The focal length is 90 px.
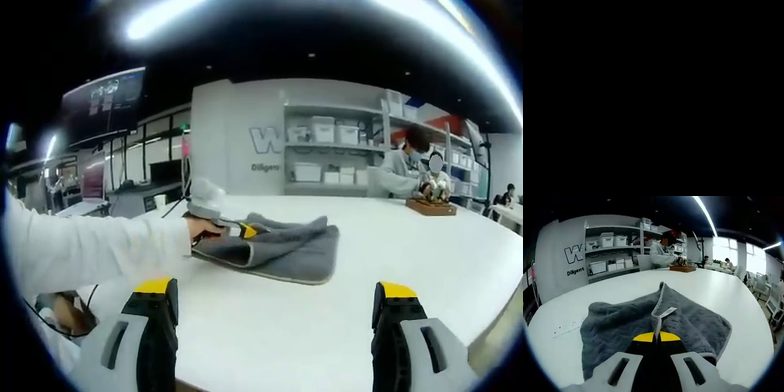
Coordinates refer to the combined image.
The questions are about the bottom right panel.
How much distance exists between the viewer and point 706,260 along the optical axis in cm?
340.4

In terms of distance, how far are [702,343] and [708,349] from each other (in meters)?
0.018

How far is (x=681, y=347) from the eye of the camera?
7.0 cm

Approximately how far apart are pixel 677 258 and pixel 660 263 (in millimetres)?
247

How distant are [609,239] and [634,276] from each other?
1.423m

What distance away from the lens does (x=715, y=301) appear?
0.979ft

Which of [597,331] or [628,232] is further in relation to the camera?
[628,232]

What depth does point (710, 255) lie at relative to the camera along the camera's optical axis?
166.19 inches

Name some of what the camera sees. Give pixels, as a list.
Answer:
- white worktop [735, 289]
- towel [657, 318]

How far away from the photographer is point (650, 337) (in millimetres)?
94

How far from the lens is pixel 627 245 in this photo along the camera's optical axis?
237.5 centimetres

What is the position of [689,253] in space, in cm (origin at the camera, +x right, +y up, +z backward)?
(227.0, 264.8, -493.7)

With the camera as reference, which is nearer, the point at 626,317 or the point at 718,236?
the point at 626,317

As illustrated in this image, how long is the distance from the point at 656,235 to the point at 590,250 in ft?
7.502

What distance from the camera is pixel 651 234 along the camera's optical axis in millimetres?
2371

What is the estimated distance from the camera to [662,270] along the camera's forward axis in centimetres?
102.5

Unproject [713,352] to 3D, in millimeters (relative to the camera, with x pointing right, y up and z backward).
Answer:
(100, -100, -97)

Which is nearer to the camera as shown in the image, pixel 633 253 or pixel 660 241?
pixel 660 241
